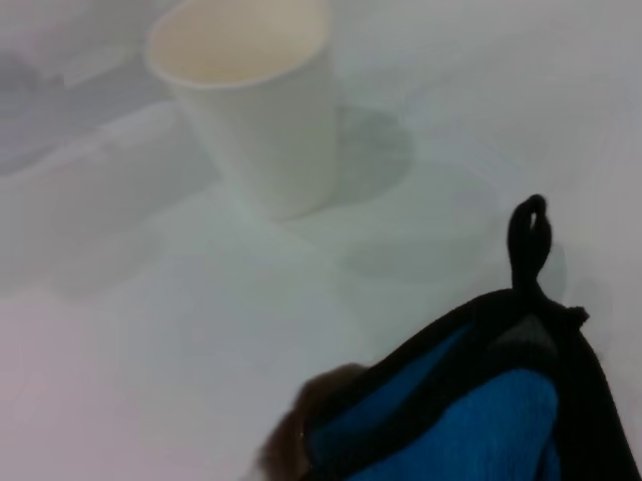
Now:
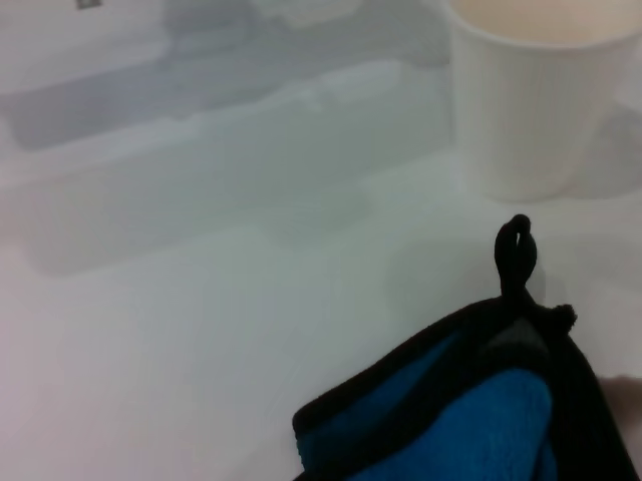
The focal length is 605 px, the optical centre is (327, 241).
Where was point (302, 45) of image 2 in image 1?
[87, 98]
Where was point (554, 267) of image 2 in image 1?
[321, 274]
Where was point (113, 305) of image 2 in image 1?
out of view
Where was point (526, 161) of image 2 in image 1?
[277, 182]
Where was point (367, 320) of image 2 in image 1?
[151, 363]
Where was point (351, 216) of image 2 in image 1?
[135, 262]
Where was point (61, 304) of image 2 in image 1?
out of view
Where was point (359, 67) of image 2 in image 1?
[143, 111]
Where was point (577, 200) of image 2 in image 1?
[341, 207]
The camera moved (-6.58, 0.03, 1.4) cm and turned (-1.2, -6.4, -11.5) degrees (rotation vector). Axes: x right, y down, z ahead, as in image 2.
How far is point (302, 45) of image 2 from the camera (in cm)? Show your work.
Same point in image 1: (87, 98)
Lens distortion: small
With the camera's turn undone = (87, 98) rotated by (1.2, 6.4, 11.5) degrees = (194, 53)
Disparity in x = 194 - 302 = -108 px
Pixels from centre = 194 - 327 = -133 px
Depth = (focal length * move right - pixels from centre * move ahead) / disparity = (605 * (-6.58) - (-133) * 1.4) / (-108) = (-3980.9 - (-186.2)) / (-108) = -3794.7 / (-108) = 35.1 cm
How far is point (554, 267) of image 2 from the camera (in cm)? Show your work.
Same point in image 1: (321, 274)
Lens distortion: small
With the camera's turn undone = (321, 274) rotated by (1.2, 6.4, 11.5) degrees = (383, 266)
Disparity in x = 383 - 554 = -171 px
Pixels from centre = 383 - 327 = 56 px
Depth = (focal length * move right - pixels from centre * move ahead) / disparity = (605 * (-6.58) - 56 * 1.4) / (-171) = (-3980.9 - 78.4) / (-171) = -4059.3 / (-171) = 23.7 cm
